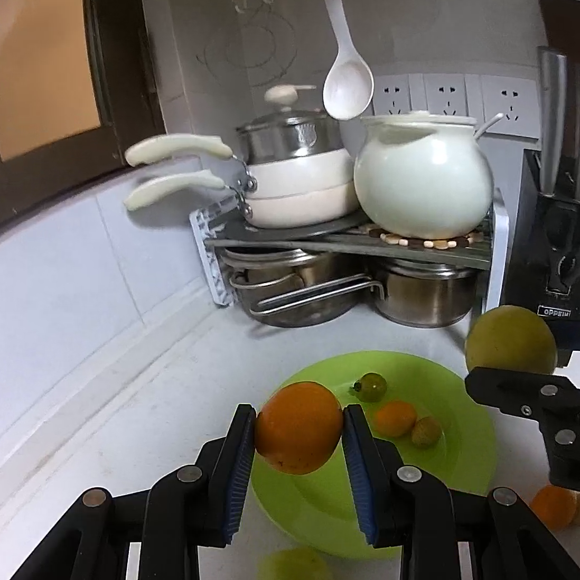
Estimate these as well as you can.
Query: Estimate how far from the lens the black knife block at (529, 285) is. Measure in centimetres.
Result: 28.2 centimetres
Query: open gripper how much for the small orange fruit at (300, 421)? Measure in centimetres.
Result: 3.0 centimetres
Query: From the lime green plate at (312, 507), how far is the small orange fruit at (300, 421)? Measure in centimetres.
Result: 15.9 centimetres
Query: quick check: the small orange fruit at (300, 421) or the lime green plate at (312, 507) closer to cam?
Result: the small orange fruit
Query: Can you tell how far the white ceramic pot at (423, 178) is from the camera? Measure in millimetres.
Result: 258 millimetres
